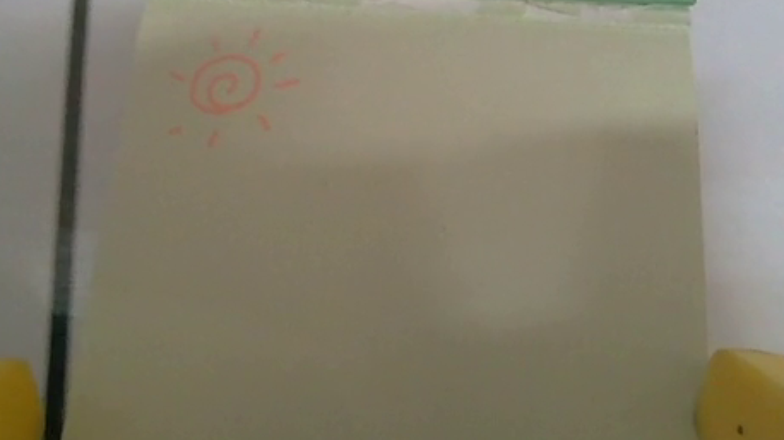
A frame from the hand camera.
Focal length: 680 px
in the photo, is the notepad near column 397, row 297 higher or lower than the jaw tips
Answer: Higher.
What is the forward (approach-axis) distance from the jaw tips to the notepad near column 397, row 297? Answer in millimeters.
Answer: About 11 millimeters.
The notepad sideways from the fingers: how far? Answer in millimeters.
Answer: 4 millimeters to the right.
